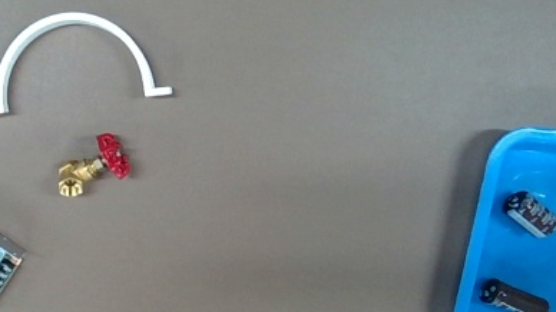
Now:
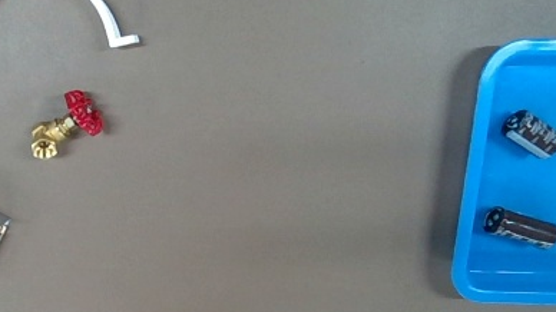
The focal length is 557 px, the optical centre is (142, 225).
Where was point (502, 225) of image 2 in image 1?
[498, 297]
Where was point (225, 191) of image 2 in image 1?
[240, 242]
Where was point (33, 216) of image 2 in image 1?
[50, 251]
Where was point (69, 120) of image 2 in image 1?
[98, 162]
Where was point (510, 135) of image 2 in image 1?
[511, 213]
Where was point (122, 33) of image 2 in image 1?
[157, 84]
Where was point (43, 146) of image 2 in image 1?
[69, 184]
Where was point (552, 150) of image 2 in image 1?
[548, 231]
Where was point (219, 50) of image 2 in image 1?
[247, 109]
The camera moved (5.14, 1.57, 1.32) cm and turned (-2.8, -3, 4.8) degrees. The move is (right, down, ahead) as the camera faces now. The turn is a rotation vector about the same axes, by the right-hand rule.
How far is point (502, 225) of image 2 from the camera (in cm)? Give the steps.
In image 1: (498, 297)
Lens distortion: small
Corrected for the turn = (498, 297) rotated by (2.8, 3, -4.8) degrees = (543, 239)
Shift in x = 543 - 502 = 41 px
Pixels from centre = 543 - 142 = 401 px
Depth = (focal length × move right - pixels from centre × move ahead) / shift = (557 × 5.14 - 401 × 1.32) / 41 = (2862.98 - 529.32) / 41 = 2333.66 / 41 = 56.9 cm
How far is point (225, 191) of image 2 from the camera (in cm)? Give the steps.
In image 1: (240, 242)
Lens distortion: small
Corrected for the turn = (240, 242) rotated by (2.8, 3, -4.8) degrees = (270, 205)
Shift in x = 270 - 225 = 45 px
Pixels from centre = 270 - 142 = 128 px
Depth = (focal length × move right - pixels from centre × move ahead) / shift = (557 × 5.14 - 128 × 1.32) / 45 = (2862.98 - 168.96) / 45 = 2694.02 / 45 = 59.9 cm
